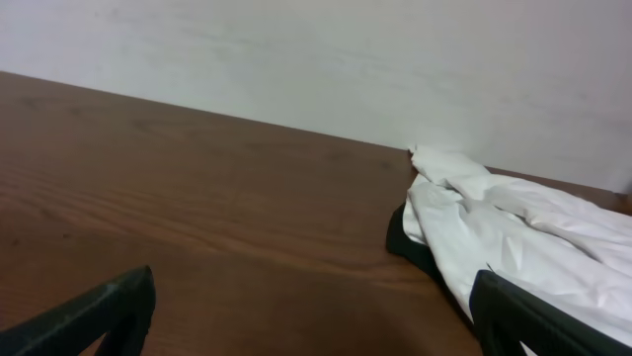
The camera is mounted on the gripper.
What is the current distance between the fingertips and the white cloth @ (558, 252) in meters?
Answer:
0.298 metres.
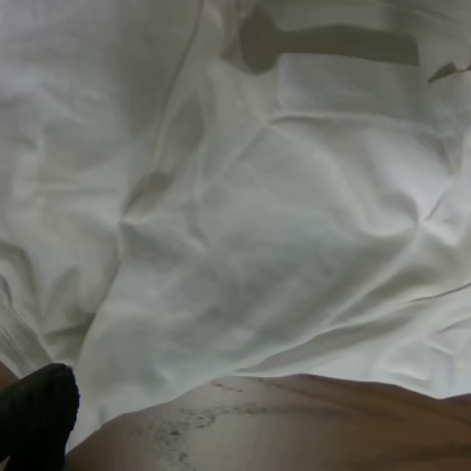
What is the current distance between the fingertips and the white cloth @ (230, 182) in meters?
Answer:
0.096 metres.
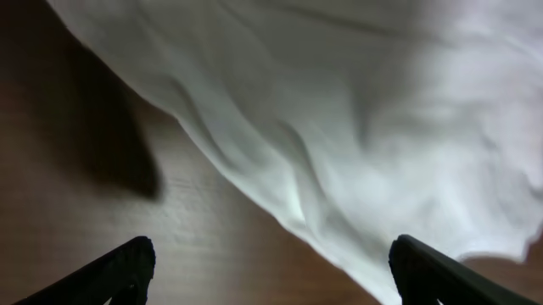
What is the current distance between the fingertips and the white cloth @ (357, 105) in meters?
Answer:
0.067 metres.
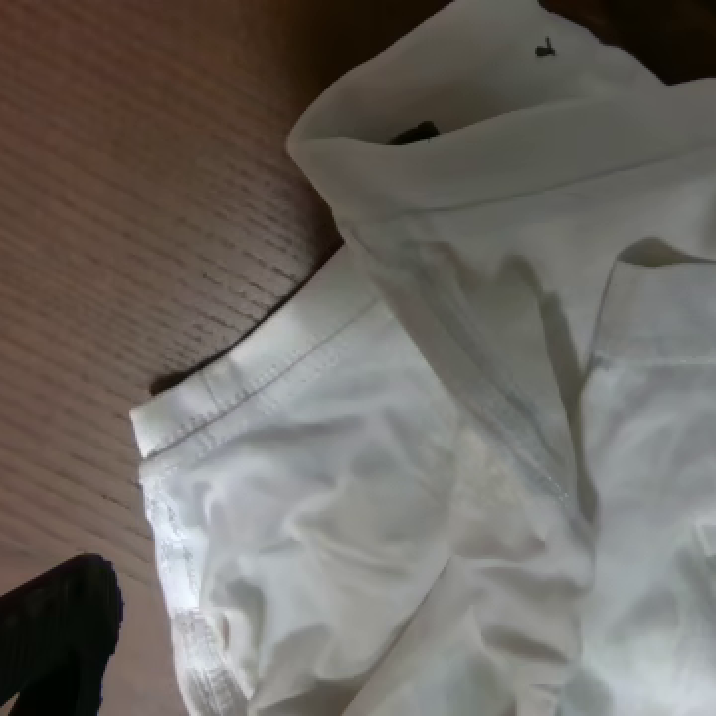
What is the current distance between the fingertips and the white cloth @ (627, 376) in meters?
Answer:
0.068 metres.
